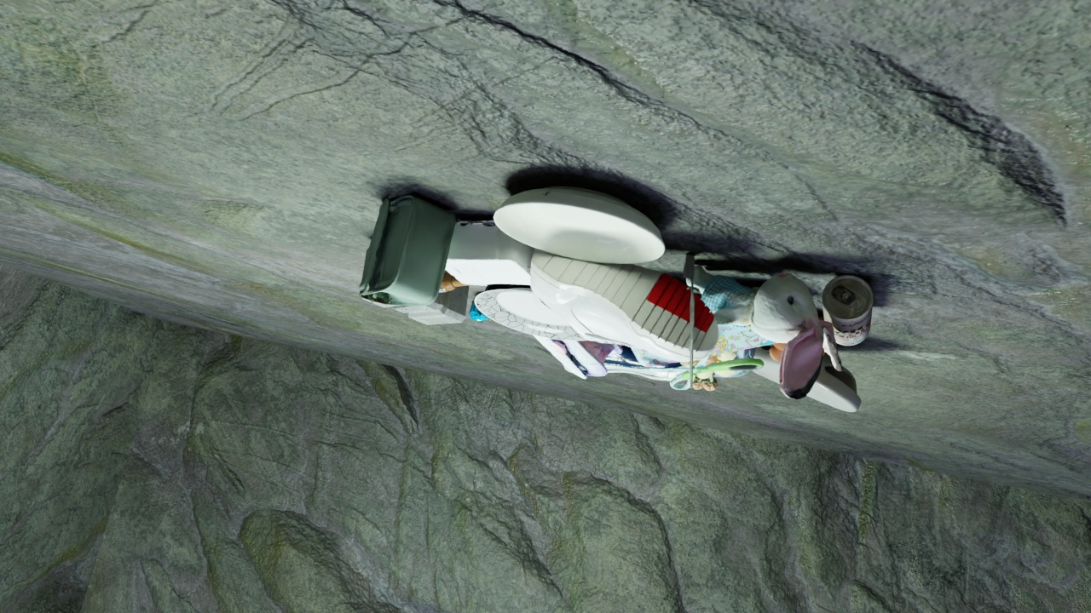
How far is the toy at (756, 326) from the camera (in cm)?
89.5
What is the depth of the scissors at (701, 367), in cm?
104.4
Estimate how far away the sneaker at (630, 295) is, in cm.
93.1
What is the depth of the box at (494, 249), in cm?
97.2
